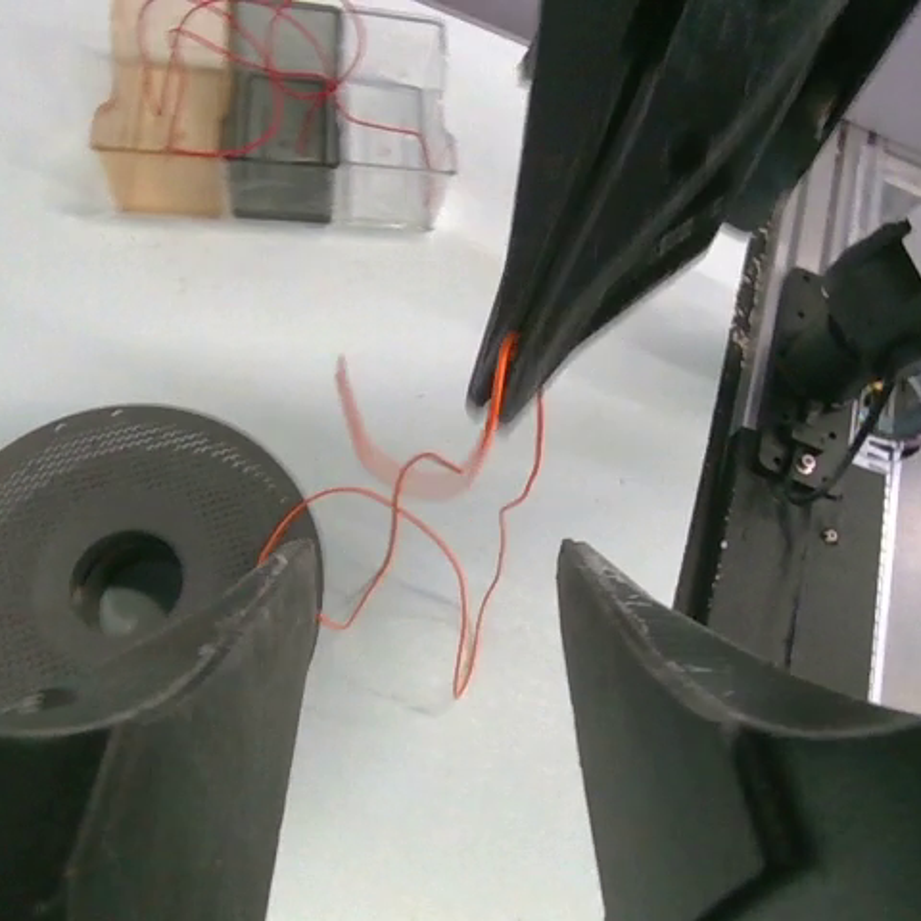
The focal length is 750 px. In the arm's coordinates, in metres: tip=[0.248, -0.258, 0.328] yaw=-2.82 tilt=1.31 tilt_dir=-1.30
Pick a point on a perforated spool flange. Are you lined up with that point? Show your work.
Perforated spool flange: pixel (0, 637)
Going straight down, the gripper lands at: (355, 717)
Error right in the image ≈ -0.176 m
Error up in the image ≈ 0.028 m
Image right, in the arm's axes = (cos(yaw), sin(yaw)) = (cos(-2.82), sin(-2.82)) = (-0.949, -0.316)
Image up, in the arm's axes = (-sin(yaw), cos(yaw)) = (0.316, -0.949)
Move = error right × image right + error up × image up = -0.176 × (-0.949, -0.316) + 0.028 × (0.316, -0.949) = (0.176, 0.029) m
New position = tip + move = (0.248, -0.258) + (0.176, 0.029) = (0.424, -0.229) m
Distance to move = √(0.176² + 0.029²) = 0.178 m
Lined up (within 0.02 m)? 0.178 ≥ 0.02, so no
